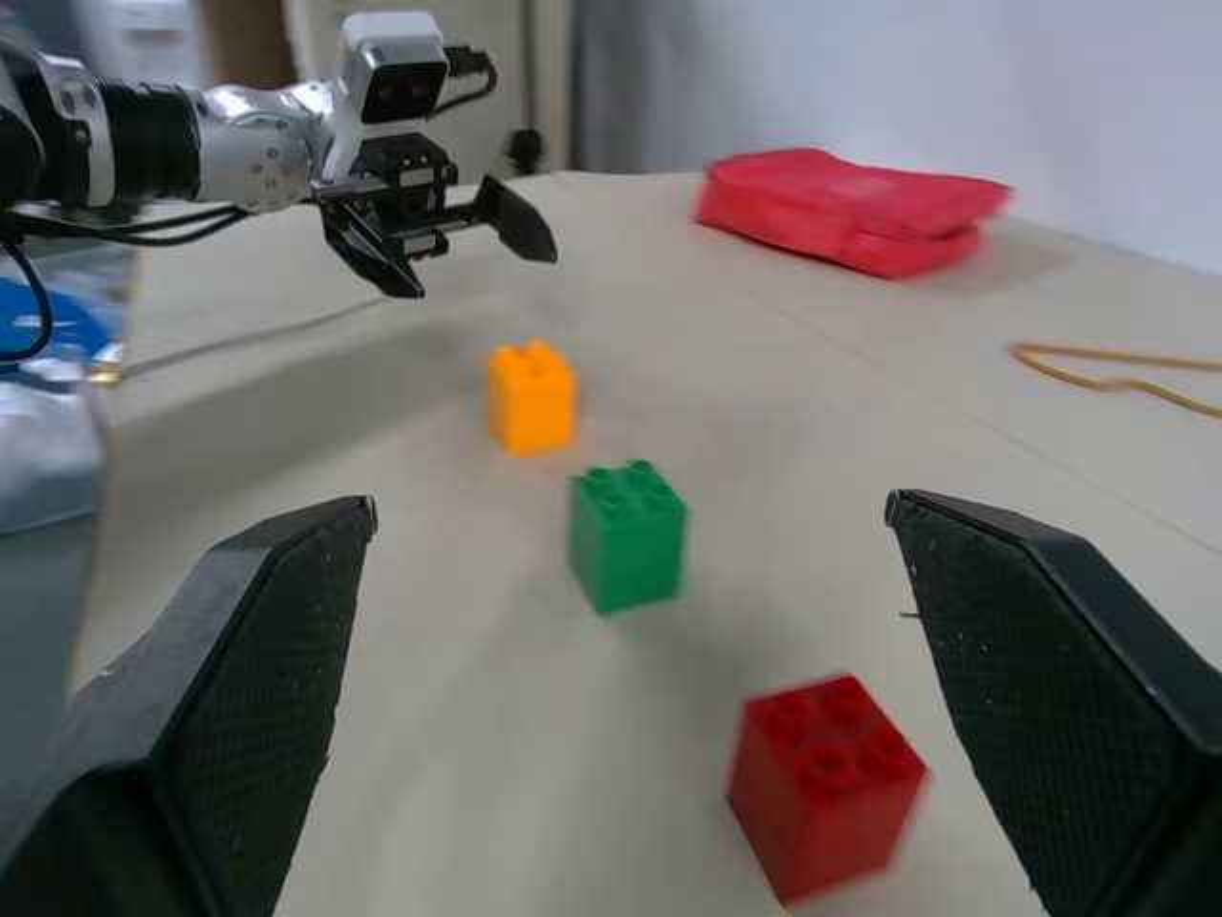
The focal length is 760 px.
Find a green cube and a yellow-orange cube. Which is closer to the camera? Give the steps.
Green cube: at (625, 514), depth: about 23.6 cm
Yellow-orange cube: at (531, 383), depth: about 32.4 cm
Comparison: 23.6 < 32.4
Closer: green cube
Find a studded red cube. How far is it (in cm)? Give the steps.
Pixel: (825, 782)
Opposite edges: (792, 690), (862, 874)
Apparent span = sqrt((862 - 792)^2 + (874 - 690)^2) = 197 px
True span: about 4.4 cm
Depth = focal length * true span / apparent span = 760 * 4.4 / 197 = 17.0 cm
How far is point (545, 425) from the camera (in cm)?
33.7
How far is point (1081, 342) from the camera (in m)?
0.465
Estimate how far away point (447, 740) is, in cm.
20.7
